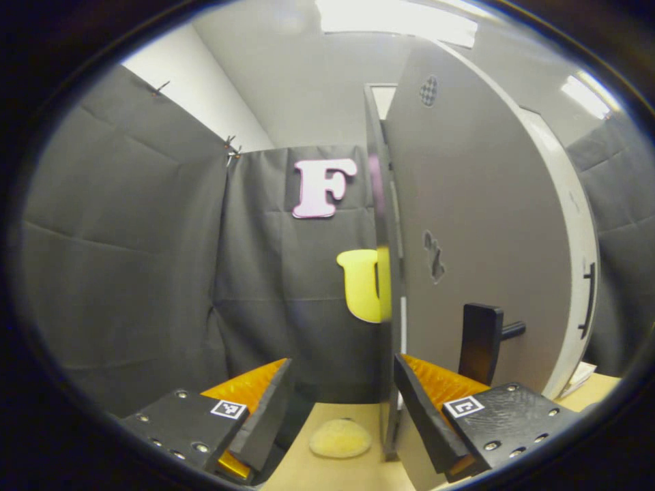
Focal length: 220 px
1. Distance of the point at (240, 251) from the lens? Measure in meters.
roughly 0.848 meters
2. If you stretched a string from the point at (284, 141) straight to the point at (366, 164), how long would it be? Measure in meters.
roughly 2.363 meters
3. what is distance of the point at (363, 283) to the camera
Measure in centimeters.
roughly 77.3 centimeters
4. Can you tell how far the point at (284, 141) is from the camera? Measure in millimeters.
roughly 2795 millimeters
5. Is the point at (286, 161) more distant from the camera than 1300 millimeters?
no
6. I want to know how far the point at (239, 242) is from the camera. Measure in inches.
roughly 33.9 inches
